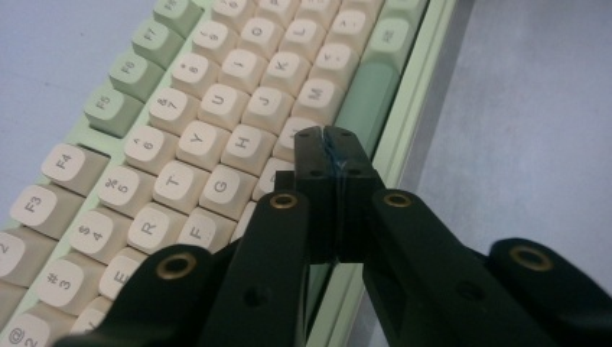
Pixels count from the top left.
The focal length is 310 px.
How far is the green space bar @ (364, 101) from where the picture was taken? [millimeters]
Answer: 121
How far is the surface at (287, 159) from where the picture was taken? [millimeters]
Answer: 117
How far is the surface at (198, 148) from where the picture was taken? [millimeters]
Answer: 122
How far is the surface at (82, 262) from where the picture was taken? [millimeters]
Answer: 111
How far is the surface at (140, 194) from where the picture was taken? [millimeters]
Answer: 119
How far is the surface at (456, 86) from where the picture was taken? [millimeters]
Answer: 147
